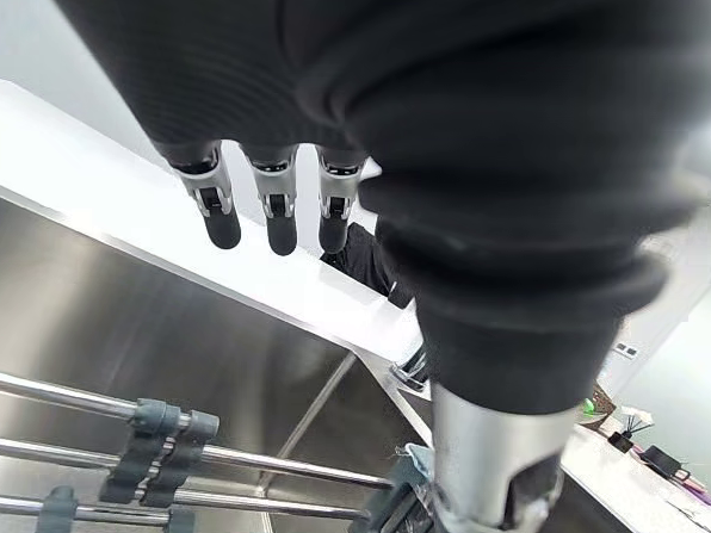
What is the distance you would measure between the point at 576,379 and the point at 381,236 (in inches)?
1.83

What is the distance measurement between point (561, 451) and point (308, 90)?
91 millimetres

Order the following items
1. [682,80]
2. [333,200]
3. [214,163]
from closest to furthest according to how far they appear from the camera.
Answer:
[682,80] → [214,163] → [333,200]

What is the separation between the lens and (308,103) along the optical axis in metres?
0.072

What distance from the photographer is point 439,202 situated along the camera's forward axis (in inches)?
2.38

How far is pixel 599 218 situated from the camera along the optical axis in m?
0.056

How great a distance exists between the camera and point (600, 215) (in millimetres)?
56

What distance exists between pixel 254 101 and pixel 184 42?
0.015 meters

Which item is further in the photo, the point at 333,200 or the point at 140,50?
the point at 333,200

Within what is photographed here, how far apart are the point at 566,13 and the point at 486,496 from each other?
0.090 metres

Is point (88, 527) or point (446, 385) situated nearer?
point (446, 385)

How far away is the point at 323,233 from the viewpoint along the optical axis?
18.7 centimetres

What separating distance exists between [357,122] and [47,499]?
0.180 m

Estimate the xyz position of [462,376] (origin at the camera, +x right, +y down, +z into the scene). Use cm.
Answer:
(2.1, 2.1, 6.9)

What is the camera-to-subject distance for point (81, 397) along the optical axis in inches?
6.11

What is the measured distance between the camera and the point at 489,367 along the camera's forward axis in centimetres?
6.5

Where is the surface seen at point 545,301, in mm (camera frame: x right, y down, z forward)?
(30, 5, 57)

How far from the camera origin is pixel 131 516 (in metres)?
0.154

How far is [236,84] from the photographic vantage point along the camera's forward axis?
0.071 meters

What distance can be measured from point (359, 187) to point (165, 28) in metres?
0.043

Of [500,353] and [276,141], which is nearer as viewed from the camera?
[500,353]

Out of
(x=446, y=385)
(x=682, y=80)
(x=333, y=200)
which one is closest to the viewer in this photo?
(x=682, y=80)

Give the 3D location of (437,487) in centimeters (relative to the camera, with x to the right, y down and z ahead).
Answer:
(2.1, 5.5, 8.9)
